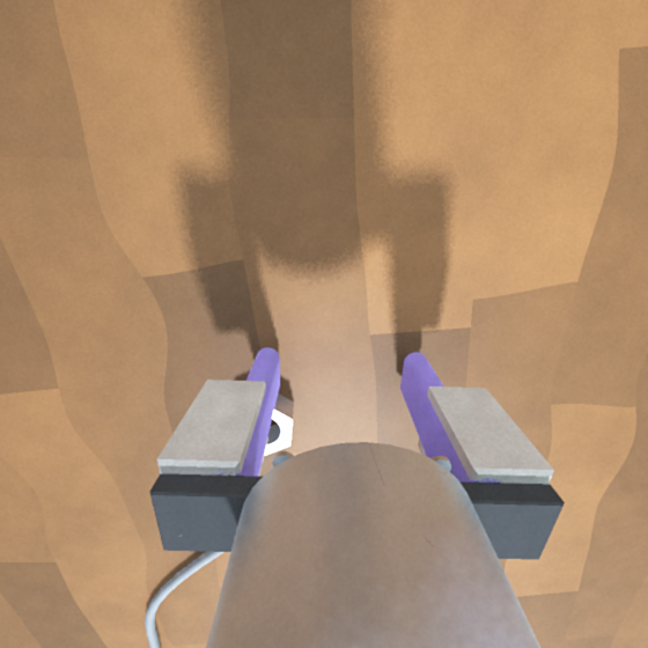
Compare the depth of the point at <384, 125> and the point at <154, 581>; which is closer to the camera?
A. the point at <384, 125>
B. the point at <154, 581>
A. the point at <384, 125>
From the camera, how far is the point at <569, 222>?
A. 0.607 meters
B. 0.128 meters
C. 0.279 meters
B. 0.128 meters
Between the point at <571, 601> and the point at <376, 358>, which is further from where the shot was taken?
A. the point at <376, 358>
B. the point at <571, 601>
B. the point at <571, 601>
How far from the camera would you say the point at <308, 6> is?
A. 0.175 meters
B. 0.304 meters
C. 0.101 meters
C. 0.101 meters
